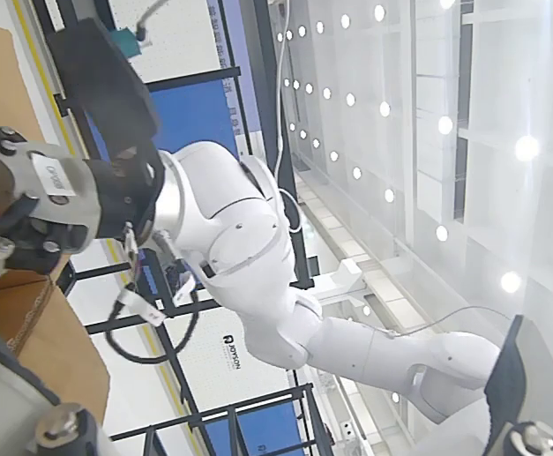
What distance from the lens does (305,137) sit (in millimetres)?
8432

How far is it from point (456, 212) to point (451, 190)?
1.046 feet

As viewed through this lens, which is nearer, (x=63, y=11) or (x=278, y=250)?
(x=278, y=250)

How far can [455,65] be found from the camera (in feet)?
18.365

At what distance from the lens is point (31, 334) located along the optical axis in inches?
13.23

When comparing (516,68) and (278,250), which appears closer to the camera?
(278,250)

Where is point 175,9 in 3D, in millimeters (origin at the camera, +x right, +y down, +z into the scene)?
(-591, -1273, 2732)

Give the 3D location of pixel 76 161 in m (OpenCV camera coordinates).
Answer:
(-0.137, -0.045, 0.309)

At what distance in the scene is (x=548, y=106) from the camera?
4.584 m

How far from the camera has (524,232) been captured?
4978 mm

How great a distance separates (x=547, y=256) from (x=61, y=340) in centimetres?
561.7

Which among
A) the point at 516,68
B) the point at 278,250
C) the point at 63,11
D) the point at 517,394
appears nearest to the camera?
the point at 517,394

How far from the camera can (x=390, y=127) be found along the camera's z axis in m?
6.681

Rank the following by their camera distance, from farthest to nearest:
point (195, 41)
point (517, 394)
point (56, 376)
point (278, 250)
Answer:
point (195, 41), point (278, 250), point (56, 376), point (517, 394)

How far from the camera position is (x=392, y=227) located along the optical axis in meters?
7.050

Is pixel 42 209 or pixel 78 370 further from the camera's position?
pixel 78 370

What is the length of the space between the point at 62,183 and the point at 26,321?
0.439ft

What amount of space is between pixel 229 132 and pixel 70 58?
2834 millimetres

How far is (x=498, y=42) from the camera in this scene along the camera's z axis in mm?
5038

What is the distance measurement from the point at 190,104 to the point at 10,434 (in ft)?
9.782

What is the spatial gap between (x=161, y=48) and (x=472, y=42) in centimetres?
423.4

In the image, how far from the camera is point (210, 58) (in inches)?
112.23

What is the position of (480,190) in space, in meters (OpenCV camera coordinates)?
(2.688, -0.516, 5.535)
